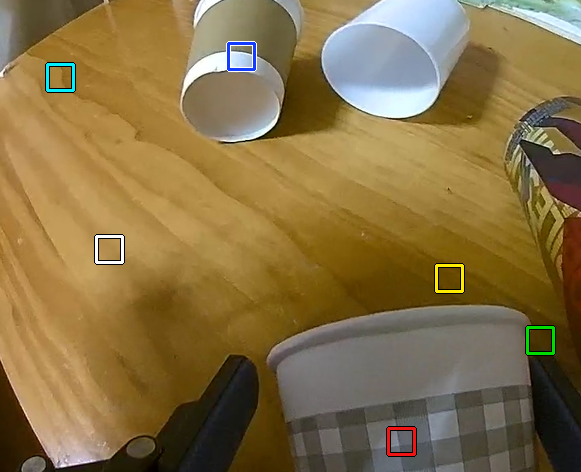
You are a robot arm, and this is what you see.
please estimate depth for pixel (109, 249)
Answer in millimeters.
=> 194mm
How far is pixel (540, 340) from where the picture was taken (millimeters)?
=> 134mm
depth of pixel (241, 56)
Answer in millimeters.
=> 184mm
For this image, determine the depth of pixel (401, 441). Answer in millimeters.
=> 67mm
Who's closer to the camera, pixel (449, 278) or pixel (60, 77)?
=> pixel (449, 278)
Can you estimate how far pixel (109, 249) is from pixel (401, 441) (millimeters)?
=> 170mm
